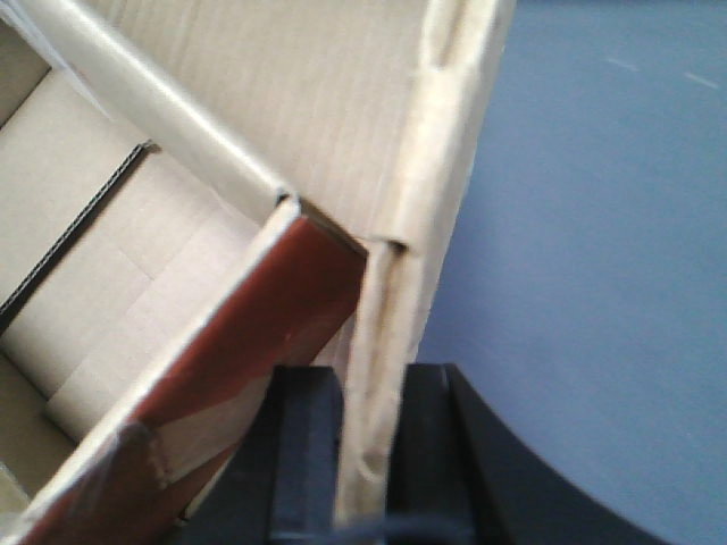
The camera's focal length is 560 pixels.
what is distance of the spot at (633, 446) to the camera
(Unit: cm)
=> 45 centimetres
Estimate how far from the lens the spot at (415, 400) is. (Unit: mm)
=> 95 millimetres
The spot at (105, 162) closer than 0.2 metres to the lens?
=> no
